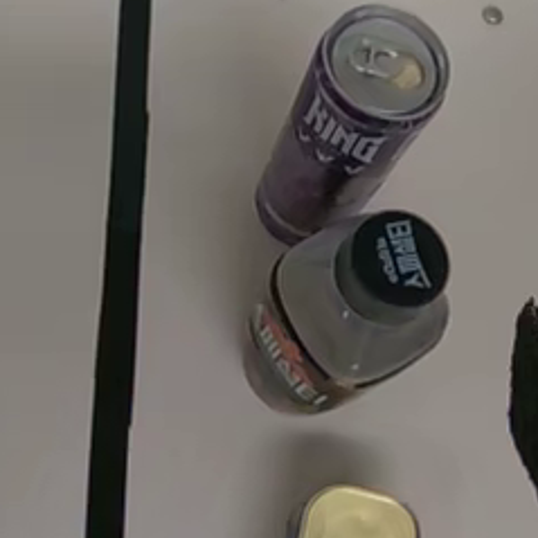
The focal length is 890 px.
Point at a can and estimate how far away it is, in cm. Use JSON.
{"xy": [374, 84], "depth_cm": 36.3}
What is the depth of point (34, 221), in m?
0.471
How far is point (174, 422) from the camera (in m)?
0.451
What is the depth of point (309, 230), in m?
0.471
